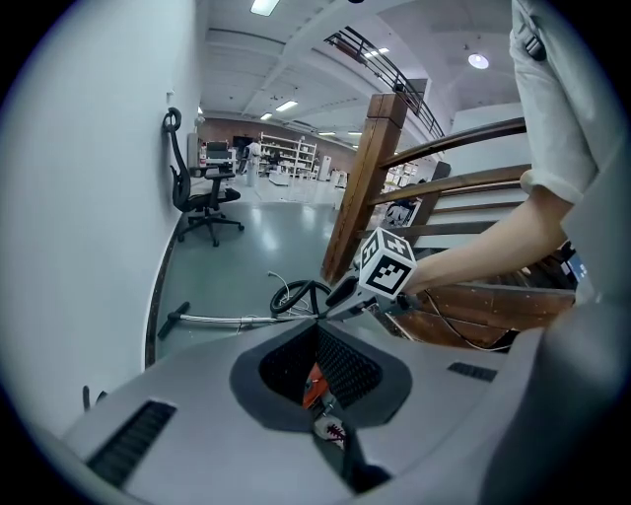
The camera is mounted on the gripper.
I need to know: is point (349, 227) nearer the camera than point (322, 233) is?
=> yes
Is point (358, 299) more remote from the camera than point (252, 259)?
=> no
distance camera point (216, 225)
Use m.
=> About 1.53m from the camera.
What's the z-distance of point (270, 215) from the camera (m)?
=> Around 2.06m.
What depth does the camera see point (408, 275) at (m)?
=> I'd say 0.20m.
Any idea how far point (252, 259) is from point (358, 299) (m)?
=> Approximately 1.14m.
Not the pixel distance, the real one: how far is point (349, 227) from point (270, 215) (m)?
=> approx 1.47m
